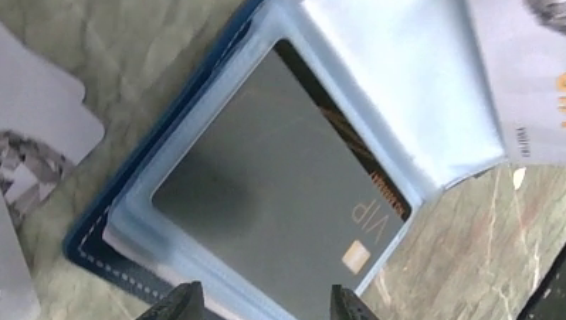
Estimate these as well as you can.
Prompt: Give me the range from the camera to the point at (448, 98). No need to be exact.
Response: 0.18 m

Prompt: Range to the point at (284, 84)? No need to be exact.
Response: 0.16 m

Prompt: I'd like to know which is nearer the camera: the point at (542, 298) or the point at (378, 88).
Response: the point at (378, 88)

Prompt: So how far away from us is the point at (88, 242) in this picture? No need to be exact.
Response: 0.15 m

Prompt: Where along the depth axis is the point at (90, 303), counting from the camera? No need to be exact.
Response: 0.16 m

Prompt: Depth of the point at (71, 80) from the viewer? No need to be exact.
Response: 0.14 m

